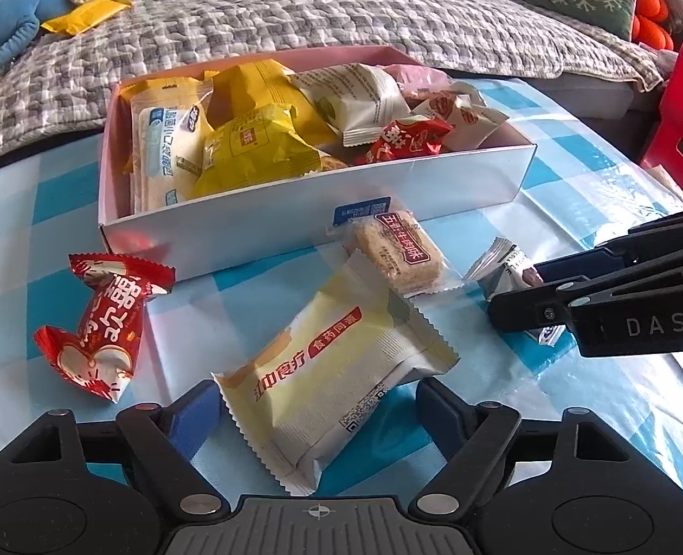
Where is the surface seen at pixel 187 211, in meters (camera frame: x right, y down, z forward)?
(-0.067, -0.029, 0.166)

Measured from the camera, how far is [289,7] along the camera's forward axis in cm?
36.4

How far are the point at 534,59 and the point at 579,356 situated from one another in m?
0.483

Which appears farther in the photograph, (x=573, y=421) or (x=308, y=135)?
(x=308, y=135)

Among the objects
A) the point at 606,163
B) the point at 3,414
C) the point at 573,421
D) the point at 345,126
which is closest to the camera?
the point at 573,421

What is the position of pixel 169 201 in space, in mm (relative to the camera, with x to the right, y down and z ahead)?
(-84, -38, 184)

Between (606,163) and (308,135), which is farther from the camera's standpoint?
(606,163)

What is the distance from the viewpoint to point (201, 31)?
331 mm

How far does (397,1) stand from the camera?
40.8 centimetres

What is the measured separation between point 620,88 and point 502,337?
0.769m

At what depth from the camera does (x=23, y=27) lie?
36.8 centimetres

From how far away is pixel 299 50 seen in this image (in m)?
0.315

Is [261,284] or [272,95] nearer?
[261,284]

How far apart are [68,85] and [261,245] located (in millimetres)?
282

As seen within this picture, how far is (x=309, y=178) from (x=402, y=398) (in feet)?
0.344

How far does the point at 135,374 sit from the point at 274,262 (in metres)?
0.089

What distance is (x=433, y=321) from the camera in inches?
7.39

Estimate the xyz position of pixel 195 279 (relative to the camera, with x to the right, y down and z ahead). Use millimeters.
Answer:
(-75, 1, 199)

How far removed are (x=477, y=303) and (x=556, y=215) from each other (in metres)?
0.120

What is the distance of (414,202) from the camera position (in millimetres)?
223

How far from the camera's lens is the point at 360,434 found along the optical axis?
149 mm

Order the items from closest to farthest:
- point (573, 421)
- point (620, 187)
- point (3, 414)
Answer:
1. point (573, 421)
2. point (3, 414)
3. point (620, 187)

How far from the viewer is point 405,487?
0.136 m
